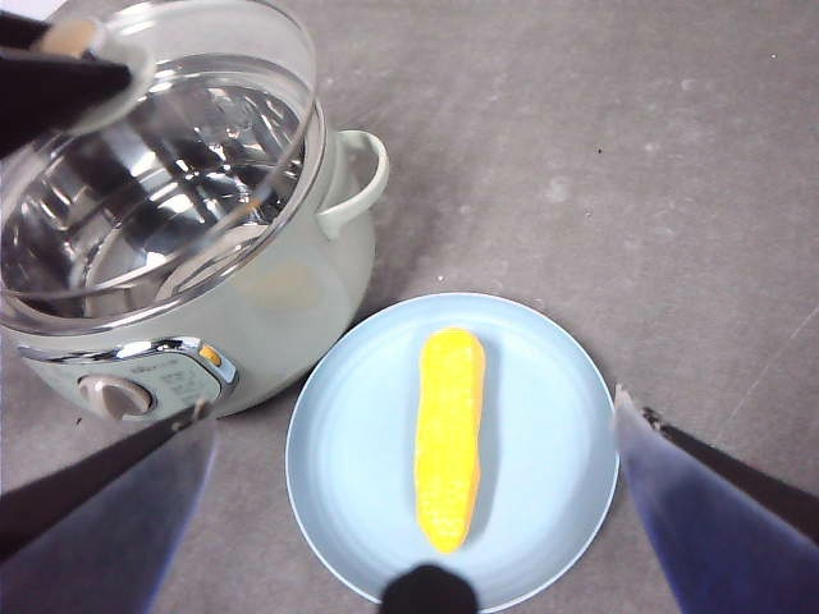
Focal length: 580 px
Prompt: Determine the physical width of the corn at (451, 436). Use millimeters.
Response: Probably around 38 millimeters.

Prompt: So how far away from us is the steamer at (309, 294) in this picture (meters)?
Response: The depth is 0.353 meters.

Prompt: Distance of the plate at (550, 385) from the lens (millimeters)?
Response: The plate at (550, 385) sits about 372 millimeters away.

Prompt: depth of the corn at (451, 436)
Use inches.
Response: 13.1 inches or so.

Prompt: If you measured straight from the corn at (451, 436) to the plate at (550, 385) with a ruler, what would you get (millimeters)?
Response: 81 millimeters

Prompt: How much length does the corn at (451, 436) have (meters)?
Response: That's around 0.132 meters.

